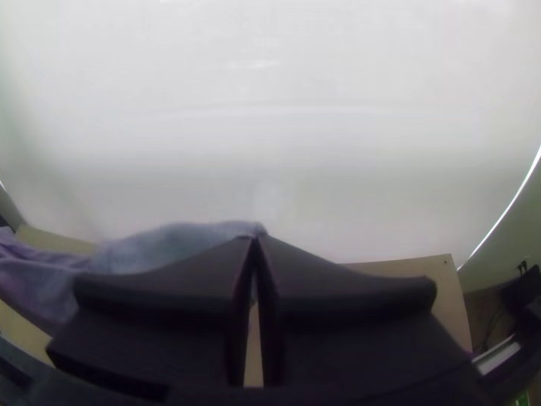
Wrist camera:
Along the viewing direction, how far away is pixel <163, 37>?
29 cm
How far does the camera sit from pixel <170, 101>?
37 cm
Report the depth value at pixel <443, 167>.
43 cm
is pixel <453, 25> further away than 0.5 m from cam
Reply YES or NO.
NO
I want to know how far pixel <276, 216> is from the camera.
56 cm
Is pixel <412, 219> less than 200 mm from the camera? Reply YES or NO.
NO
